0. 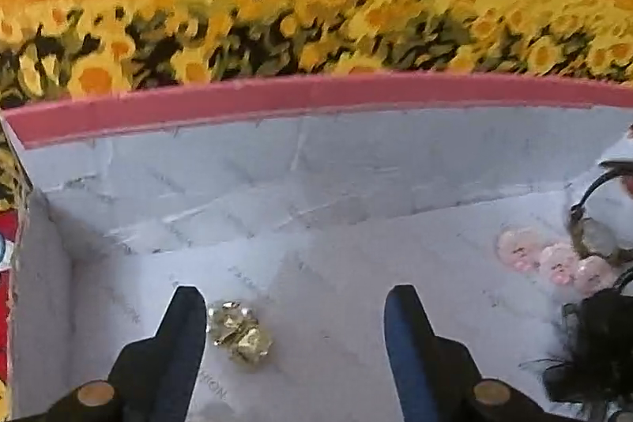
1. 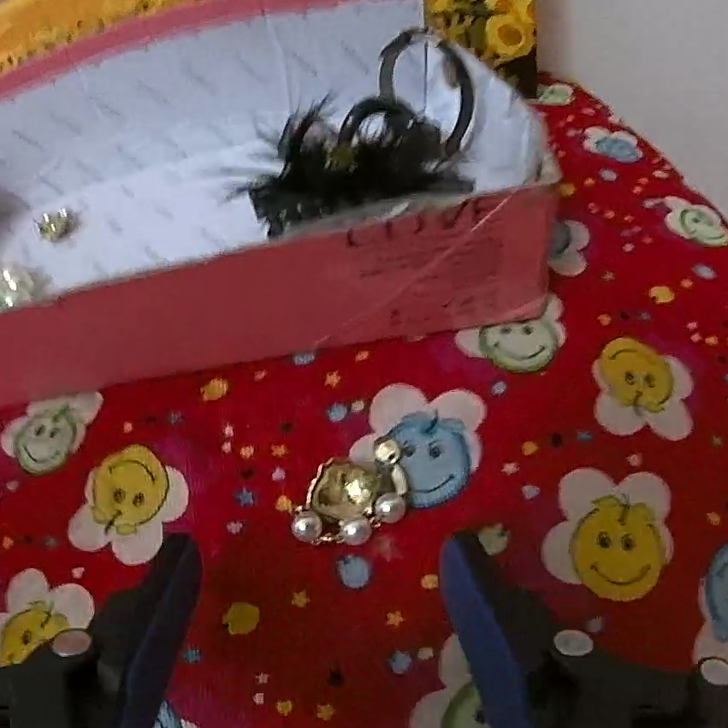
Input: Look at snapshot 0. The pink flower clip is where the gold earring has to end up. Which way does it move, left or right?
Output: right
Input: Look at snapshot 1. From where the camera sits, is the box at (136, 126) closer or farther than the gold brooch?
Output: farther
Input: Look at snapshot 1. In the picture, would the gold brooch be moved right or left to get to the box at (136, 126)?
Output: left
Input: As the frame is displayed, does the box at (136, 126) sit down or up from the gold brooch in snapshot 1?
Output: up
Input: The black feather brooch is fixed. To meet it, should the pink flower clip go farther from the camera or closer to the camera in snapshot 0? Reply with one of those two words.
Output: closer
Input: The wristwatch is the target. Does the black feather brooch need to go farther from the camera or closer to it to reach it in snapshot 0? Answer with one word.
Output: farther
